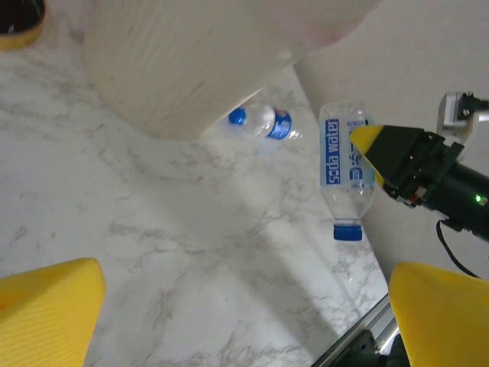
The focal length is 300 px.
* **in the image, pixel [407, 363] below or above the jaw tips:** Below.
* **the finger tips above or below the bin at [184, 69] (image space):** Below.
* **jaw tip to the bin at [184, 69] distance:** 10.3 in.
